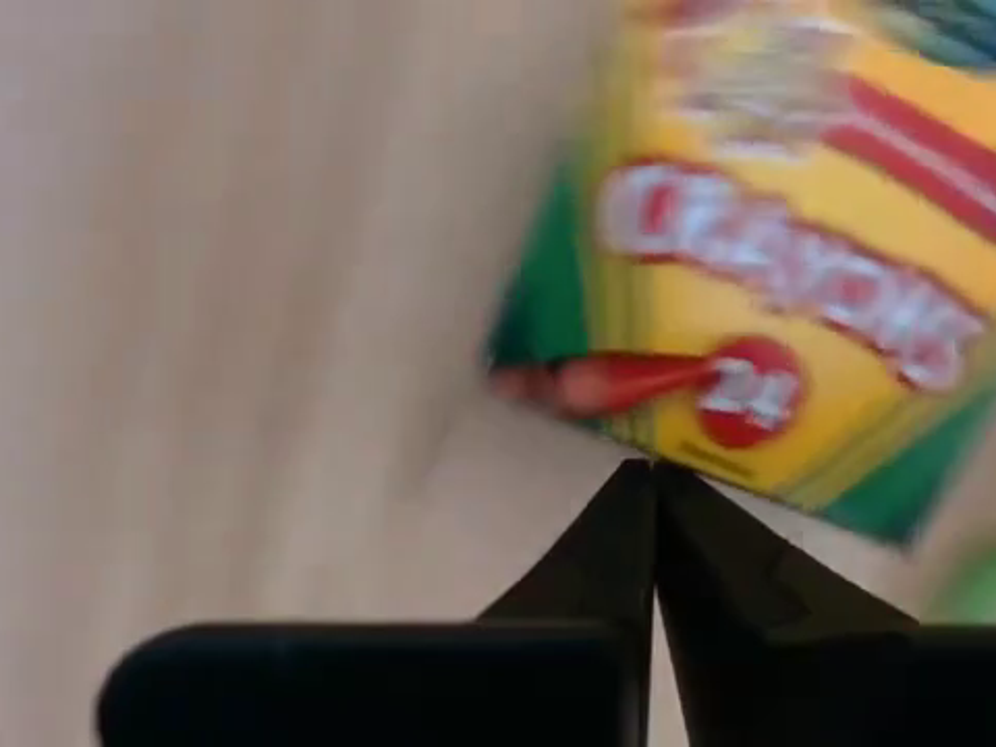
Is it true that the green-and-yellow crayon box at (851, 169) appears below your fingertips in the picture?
No.
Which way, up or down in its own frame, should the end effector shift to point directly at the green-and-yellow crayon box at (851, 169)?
Up.
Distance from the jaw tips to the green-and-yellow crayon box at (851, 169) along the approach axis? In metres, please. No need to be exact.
0.01 m.
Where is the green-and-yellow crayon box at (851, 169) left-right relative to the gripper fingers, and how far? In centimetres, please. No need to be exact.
3 cm right.
